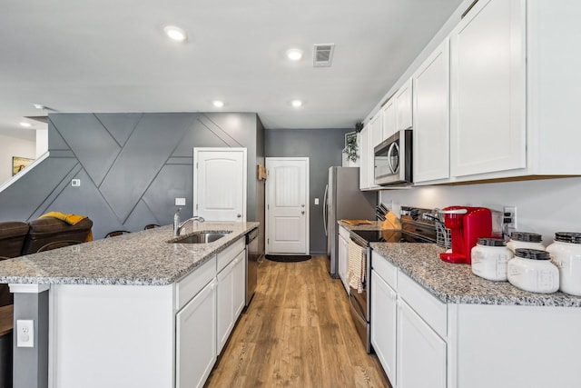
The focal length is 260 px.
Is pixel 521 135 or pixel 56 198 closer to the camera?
pixel 521 135

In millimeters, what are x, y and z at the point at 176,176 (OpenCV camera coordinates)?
(-1941, -294, 4512)

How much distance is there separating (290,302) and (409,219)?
5.33 feet

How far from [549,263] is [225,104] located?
155 inches

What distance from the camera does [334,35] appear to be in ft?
7.47

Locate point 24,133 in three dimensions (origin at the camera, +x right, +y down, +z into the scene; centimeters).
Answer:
(-595, -136, 593)

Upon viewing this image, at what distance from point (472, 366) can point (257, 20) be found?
8.15 feet

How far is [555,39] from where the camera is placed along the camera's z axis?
97 cm

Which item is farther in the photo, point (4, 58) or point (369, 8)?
point (4, 58)

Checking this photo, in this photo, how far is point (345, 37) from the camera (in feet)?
7.54

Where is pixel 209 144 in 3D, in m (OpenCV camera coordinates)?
(-1.37, -0.83, 4.46)

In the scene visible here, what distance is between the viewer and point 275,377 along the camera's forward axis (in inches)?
71.6

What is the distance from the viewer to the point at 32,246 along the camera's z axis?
2.69 m

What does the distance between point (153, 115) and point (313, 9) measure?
354 centimetres

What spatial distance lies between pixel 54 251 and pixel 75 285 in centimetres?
64

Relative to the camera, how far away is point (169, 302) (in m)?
1.18

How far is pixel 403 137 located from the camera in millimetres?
2061

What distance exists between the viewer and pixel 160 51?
8.36 feet

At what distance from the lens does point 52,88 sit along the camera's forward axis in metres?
3.51

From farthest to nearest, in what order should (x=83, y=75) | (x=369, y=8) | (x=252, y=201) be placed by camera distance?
(x=252, y=201) > (x=83, y=75) > (x=369, y=8)

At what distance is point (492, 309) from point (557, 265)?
0.31 meters

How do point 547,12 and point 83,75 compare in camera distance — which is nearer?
point 547,12

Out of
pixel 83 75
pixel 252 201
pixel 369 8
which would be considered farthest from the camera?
pixel 252 201
